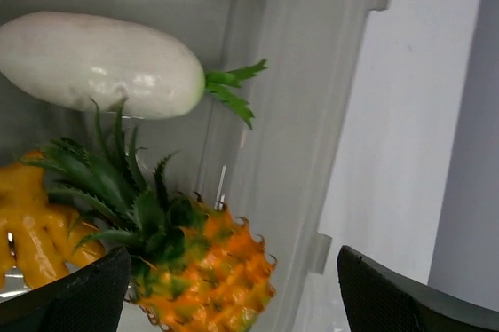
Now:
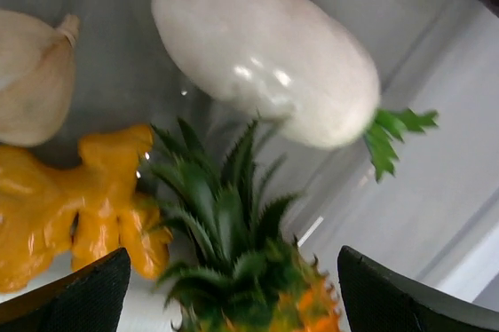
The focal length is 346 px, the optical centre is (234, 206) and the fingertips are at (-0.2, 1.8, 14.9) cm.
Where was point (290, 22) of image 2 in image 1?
[89, 33]
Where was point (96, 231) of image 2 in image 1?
[30, 242]
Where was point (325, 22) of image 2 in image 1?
[118, 26]
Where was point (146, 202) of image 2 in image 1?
[61, 207]
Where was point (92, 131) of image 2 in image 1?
out of view
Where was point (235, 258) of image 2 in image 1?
[131, 212]
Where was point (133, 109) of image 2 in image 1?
[19, 142]
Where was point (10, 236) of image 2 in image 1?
out of view
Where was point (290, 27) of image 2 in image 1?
[90, 36]
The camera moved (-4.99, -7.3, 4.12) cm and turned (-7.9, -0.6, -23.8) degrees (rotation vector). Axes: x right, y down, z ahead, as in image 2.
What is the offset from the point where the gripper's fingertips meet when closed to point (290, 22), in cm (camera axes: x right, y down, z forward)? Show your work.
In image 1: (89, 33)
Lens distortion: small
With the camera's turn undone = (89, 33) rotated by (7.9, 0.6, 23.8) degrees = (179, -79)
Parallax in x = 179 - 290 = -111 px
Pixels from centre = 179 - 234 = -55 px
Depth = (focal length * move right - pixels from centre * move ahead) / parallax = (346 * (-4.99) - (-55) * 4.12) / (-111) = (-1726.54 - (-226.6)) / (-111) = -1499.94 / (-111) = 13.5 cm
Right of the camera = (x - centre x) * depth / focal length = (290 - 234) * 13.5 / 346 = 2.2 cm
Down from the camera = (y - centre y) * depth / focal length = (22 - 206) * 13.5 / 346 = -7.2 cm
Offset = (right, down, depth) - fingertips = (2.2, -7.2, 13.5) - (-0.2, 1.8, 14.9) = (2.4, -9.0, -1.4) cm
Is that point where the fingertips would close? no
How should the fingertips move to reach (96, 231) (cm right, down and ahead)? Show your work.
In image 1: (30, 242)
Lens distortion: small
With the camera's turn undone = (30, 242) rotated by (7.9, 0.6, 23.8) degrees = (45, 110)
Parallax in y = 110 - 231 = -121 px
Pixels from centre = 110 - 206 = -96 px
Depth = (focal length * move down - pixels from centre * move ahead) / parallax = (346 * (-7.3) - (-96) * 4.12) / (-121) = (-2525.8 - (-395.52)) / (-121) = -2130.28 / (-121) = 17.6 cm
Right of the camera = (x - centre x) * depth / focal length = (96 - 234) * 17.6 / 346 = -7.0 cm
Down from the camera = (y - centre y) * depth / focal length = (231 - 206) * 17.6 / 346 = 1.3 cm
Offset = (right, down, depth) - fingertips = (-7.0, 1.3, 17.6) - (-0.2, 1.8, 14.9) = (-6.8, -0.5, 2.7) cm
Is that point where the fingertips would close? no
